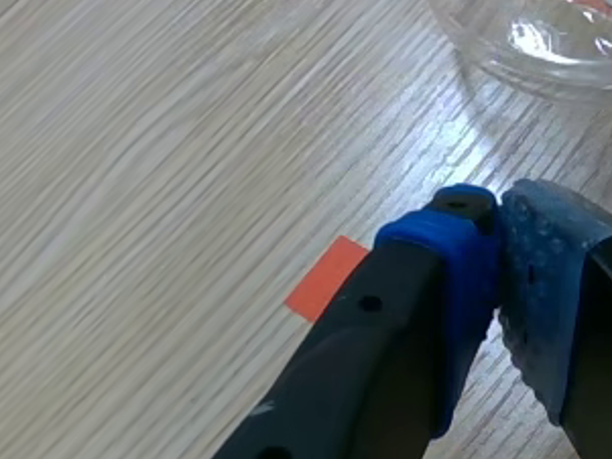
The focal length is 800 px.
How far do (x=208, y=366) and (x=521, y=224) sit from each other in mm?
86

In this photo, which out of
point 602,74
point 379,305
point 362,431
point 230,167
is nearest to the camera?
point 362,431

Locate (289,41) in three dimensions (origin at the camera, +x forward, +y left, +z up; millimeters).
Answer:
(218, 4, 51)

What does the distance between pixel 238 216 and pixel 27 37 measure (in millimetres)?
115

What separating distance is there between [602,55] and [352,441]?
5.32 inches

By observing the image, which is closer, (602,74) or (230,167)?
(602,74)

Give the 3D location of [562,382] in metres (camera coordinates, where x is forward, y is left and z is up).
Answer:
(0.108, -0.035, -0.021)

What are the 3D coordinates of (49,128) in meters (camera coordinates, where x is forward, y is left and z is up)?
(0.237, 0.071, 0.029)

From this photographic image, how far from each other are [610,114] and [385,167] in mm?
52

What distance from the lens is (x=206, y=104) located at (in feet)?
0.716

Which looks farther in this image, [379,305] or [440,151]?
[440,151]

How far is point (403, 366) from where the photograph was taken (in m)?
0.088

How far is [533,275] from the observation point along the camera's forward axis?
0.112 metres

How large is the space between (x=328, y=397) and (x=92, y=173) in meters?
0.158

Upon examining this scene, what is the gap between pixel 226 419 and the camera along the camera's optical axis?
16.9 cm

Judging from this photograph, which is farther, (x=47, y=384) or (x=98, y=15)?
(x=98, y=15)

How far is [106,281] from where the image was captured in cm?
20.1

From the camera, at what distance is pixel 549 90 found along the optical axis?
176 mm

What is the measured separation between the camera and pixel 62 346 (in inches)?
7.71

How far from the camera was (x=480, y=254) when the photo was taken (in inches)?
4.57

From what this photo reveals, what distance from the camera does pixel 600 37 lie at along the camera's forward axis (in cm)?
17.8

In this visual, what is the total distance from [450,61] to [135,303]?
0.094m

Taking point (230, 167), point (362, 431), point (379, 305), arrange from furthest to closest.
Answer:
point (230, 167) > point (379, 305) > point (362, 431)
